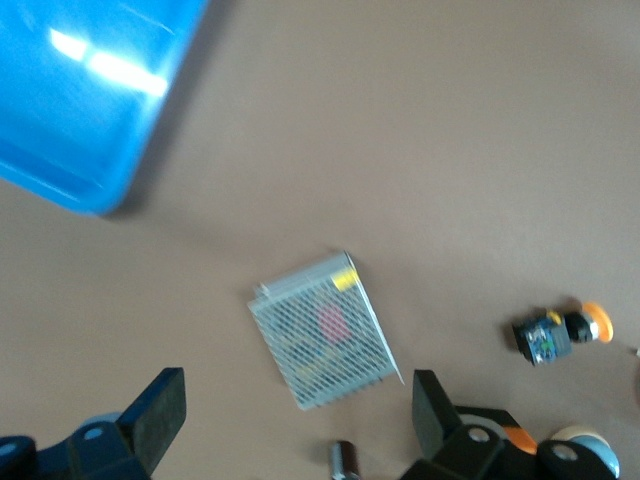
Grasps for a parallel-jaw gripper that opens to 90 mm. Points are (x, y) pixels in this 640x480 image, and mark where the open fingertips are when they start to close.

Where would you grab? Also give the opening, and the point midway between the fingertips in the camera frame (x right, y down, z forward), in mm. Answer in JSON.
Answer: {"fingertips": [[555, 286], [559, 366]], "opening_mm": 84, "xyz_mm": [229, 81, 375]}

